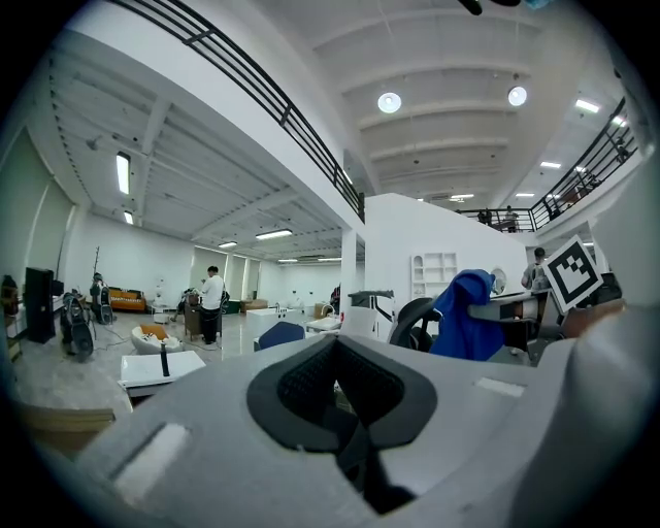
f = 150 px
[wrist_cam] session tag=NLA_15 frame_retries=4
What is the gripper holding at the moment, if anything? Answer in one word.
Nothing

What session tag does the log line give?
The session tag is NLA_15.

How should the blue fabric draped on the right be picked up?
Pinch a fold and lift gently

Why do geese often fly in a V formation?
Flying in a V lets each goose save energy by using the lift from the air moved by the bird ahead.

i need the depth for the blue cloth near 463,314
Reply in plain English.
Depth: 0.19 m.

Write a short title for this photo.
Bright workspace beneath a railed balcony

